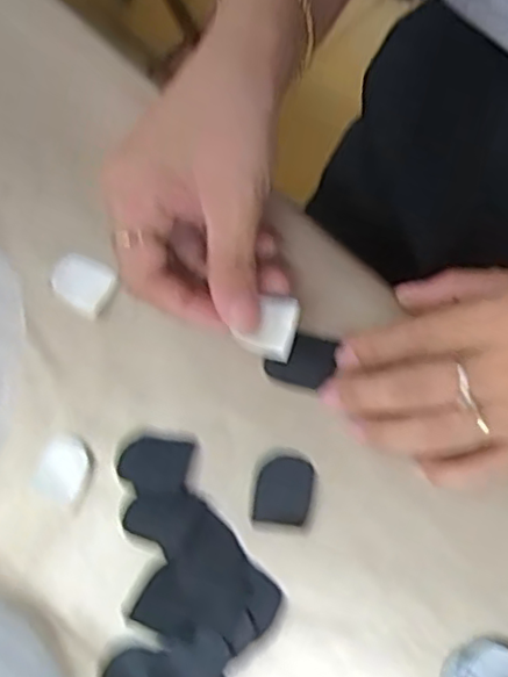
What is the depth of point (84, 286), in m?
0.339
